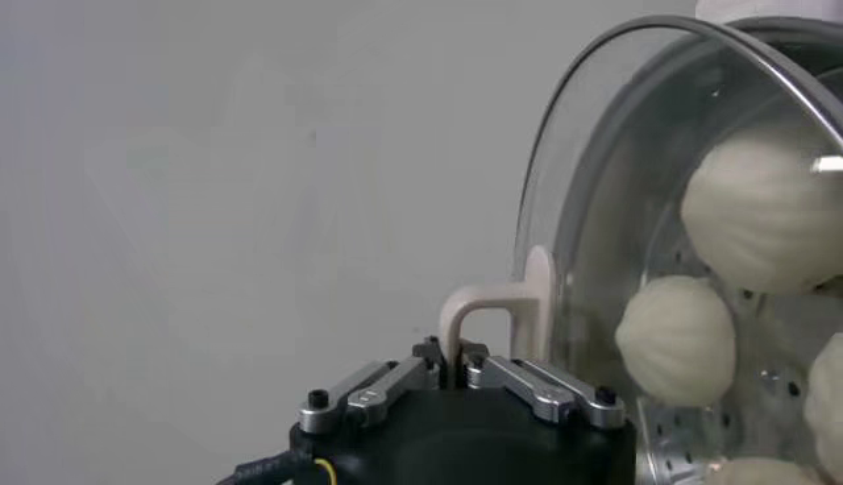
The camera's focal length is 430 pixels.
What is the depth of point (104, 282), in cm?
53.9
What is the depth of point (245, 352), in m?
0.55
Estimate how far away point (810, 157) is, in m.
0.17
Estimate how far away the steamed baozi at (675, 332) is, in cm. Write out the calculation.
True size ≈ 7.5 cm
Opposite edges: (675, 276), (675, 405)
Size in the image = 405 - 276 = 129 px
Distance = focal length * true size / size in the image = 430 * 7.5 / 129 = 25.0 cm
